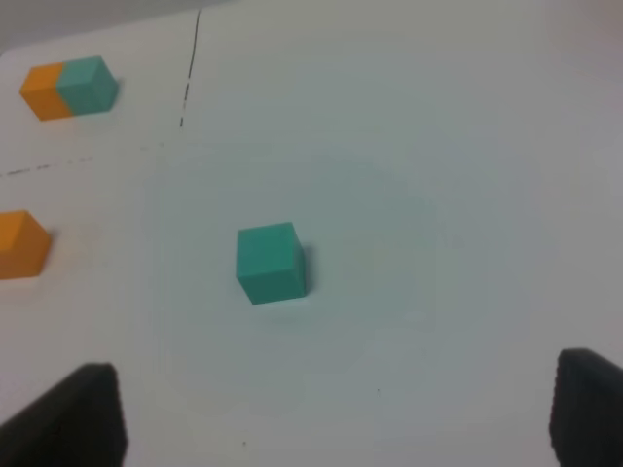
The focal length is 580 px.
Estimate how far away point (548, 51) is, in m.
0.535
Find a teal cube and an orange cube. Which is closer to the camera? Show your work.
Teal cube: at (271, 264), depth ≈ 40.0 cm
Orange cube: at (19, 244), depth ≈ 46.9 cm
Depths: 40.0 < 46.9
Answer: teal cube
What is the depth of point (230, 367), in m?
0.397
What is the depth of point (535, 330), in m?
0.372
